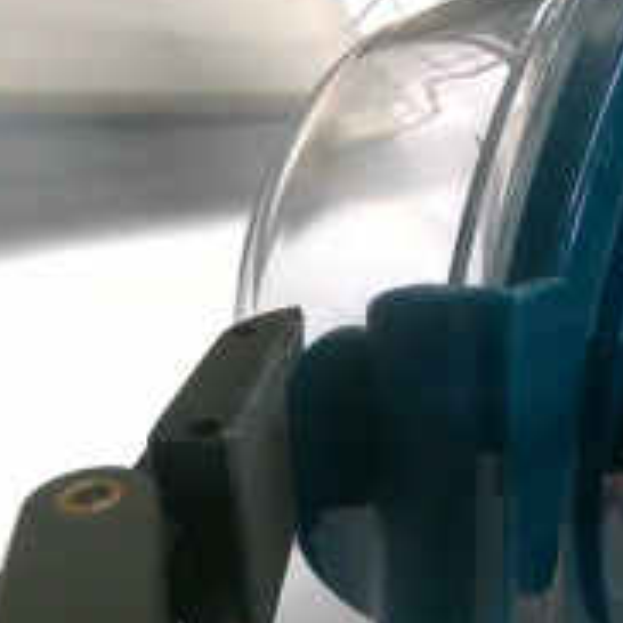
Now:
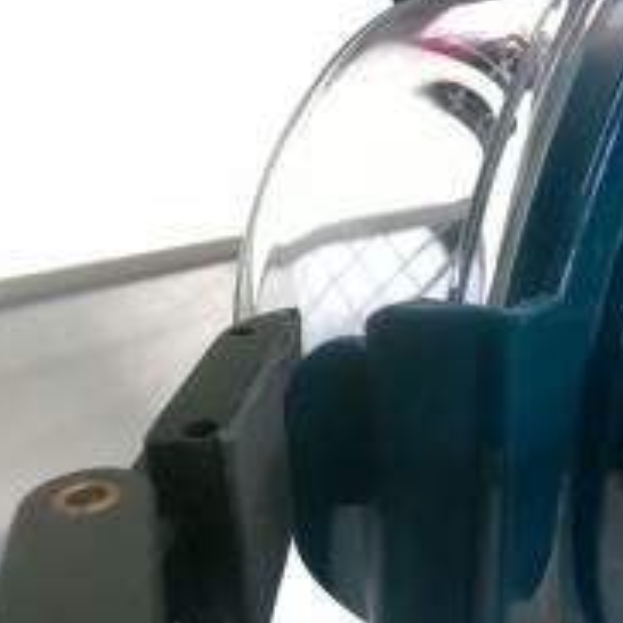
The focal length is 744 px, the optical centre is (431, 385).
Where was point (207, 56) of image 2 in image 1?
out of view
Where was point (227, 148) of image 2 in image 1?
out of view
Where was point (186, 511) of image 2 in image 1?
on the gripper
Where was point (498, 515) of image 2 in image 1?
moved
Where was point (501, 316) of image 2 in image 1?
moved
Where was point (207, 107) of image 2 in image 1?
out of view
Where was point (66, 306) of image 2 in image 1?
out of view
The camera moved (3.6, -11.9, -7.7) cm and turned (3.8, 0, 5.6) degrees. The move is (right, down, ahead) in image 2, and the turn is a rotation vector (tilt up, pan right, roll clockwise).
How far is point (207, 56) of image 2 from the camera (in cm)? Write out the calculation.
In image 1: out of view, so can't triangulate
Depth by eye ≈ 55.5 cm
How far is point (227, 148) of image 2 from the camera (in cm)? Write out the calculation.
In image 1: out of view, so can't triangulate
Depth by eye ≈ 52.1 cm
